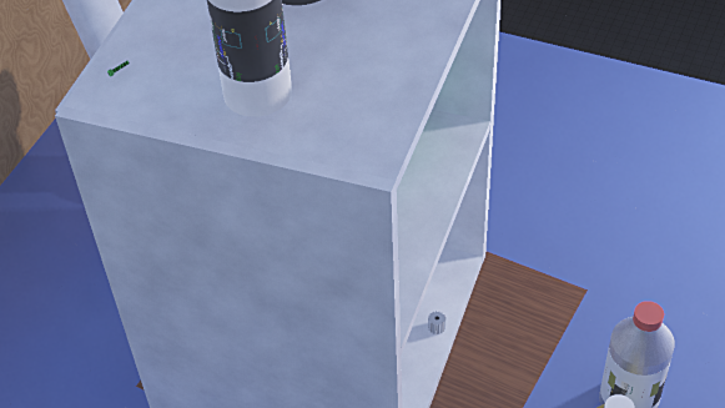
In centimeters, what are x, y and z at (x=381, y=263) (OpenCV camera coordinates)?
(1.6, 5.2, 105.4)

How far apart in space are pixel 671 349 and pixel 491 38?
0.38 m

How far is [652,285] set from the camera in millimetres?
1516

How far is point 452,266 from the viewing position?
1531 mm

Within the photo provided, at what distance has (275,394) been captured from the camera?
128.7 cm

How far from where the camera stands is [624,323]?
1.32 m

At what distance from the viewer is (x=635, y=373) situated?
4.309 ft

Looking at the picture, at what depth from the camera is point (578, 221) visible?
1589 mm

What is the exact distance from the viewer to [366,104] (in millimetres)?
1047

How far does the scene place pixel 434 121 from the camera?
1.37 meters

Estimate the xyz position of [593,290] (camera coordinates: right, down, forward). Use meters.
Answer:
(0.283, 0.106, 1.515)

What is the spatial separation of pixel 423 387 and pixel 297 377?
0.726 ft

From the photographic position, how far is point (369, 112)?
3.413ft

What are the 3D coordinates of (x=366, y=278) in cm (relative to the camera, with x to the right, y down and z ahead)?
(0.3, 6.6, 107.7)
